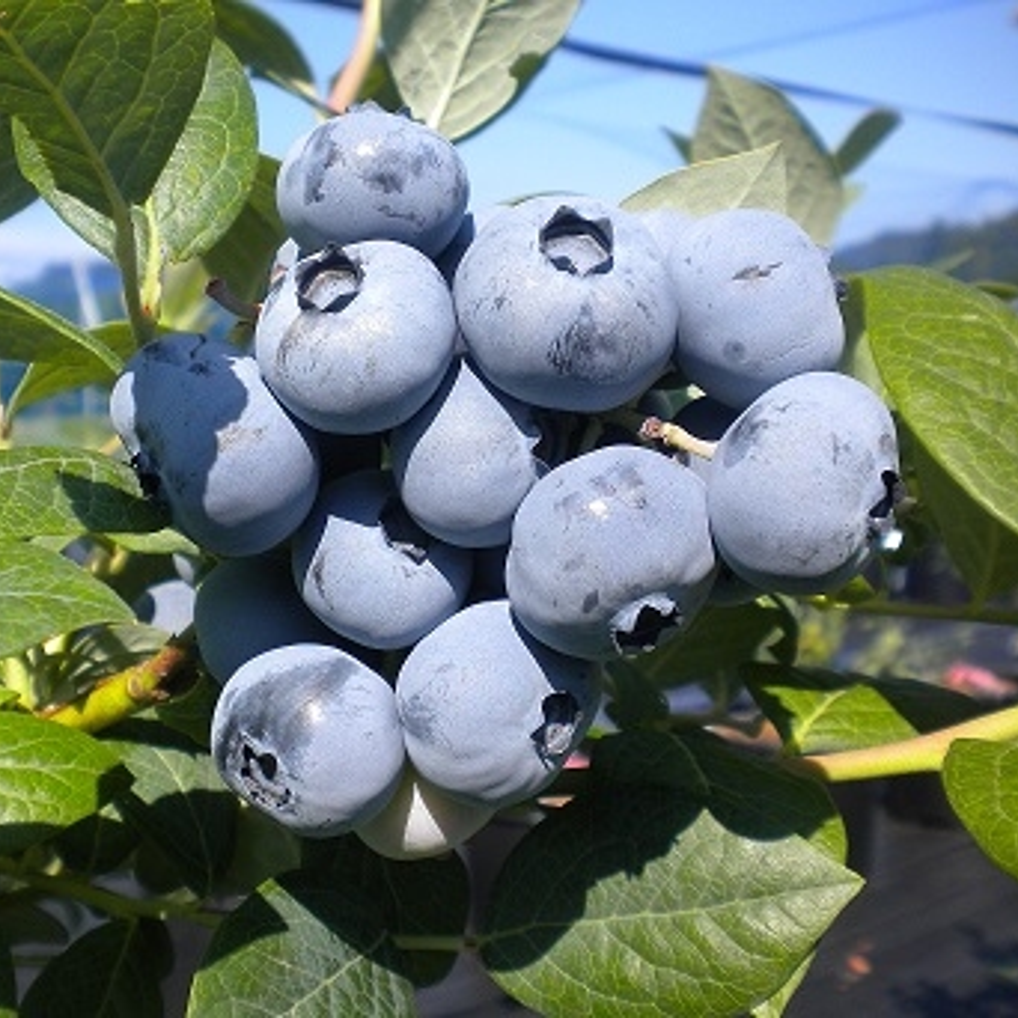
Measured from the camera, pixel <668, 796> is 18.2 cm away.
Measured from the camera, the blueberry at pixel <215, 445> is 15.8 cm away.
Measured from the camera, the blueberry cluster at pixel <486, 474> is 15.6 cm away.
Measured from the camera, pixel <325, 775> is 15.8 cm away.
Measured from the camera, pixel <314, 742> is 15.7 cm away.
